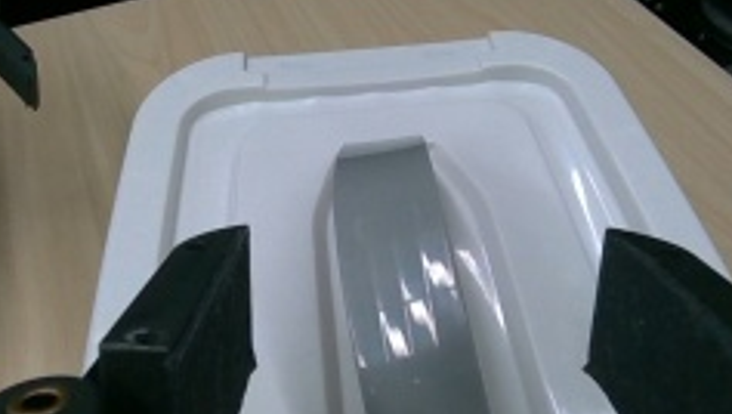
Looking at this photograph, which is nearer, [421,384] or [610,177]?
[421,384]

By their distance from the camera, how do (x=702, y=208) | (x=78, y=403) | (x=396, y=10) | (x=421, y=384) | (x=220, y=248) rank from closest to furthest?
(x=78, y=403)
(x=220, y=248)
(x=421, y=384)
(x=702, y=208)
(x=396, y=10)

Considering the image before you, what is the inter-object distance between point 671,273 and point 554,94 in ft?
0.551

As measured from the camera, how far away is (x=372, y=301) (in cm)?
15.5

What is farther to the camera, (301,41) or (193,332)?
(301,41)

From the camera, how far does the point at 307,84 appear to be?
24.4 centimetres

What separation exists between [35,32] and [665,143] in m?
0.445

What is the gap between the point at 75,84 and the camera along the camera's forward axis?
1.489 feet

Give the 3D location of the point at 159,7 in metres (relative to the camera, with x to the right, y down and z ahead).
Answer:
(-0.158, -0.152, 0.515)

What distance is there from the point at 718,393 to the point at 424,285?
0.289 feet

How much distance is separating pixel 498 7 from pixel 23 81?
1.138 feet

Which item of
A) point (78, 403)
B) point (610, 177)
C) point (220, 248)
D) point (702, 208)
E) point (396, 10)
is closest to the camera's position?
point (78, 403)

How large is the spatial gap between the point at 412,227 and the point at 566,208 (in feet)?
0.237

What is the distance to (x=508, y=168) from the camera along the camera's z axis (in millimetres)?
226

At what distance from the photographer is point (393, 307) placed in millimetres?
154

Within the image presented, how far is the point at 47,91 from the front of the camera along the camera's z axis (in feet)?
1.480

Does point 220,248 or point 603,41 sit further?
point 603,41

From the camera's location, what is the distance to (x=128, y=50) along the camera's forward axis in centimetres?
47.9

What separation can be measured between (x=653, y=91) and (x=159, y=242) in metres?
0.365

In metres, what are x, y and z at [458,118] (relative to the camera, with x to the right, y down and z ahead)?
(0.033, -0.031, 0.240)

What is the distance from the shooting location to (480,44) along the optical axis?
0.257 metres

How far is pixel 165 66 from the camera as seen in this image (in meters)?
0.467

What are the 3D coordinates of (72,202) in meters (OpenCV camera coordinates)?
(-0.169, -0.002, 0.384)
